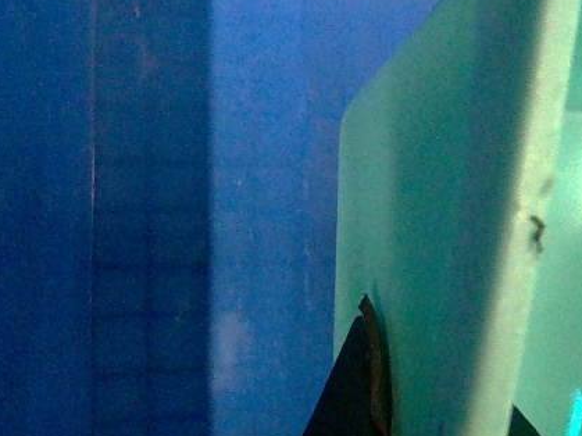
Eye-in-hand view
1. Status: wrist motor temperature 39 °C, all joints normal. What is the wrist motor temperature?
39 °C
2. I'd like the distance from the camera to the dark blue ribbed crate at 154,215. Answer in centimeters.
32.4
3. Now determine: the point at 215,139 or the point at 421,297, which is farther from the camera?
point at 215,139
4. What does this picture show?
It is a blurry close-up of a pale green object with a smooth rim beside a blue ribbed surface, with dark gripper tips at the bottom edge.
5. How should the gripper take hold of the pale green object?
Pinch it gently by its edge, with one finger on each side of the rim.
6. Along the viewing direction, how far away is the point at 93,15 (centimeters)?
31.9
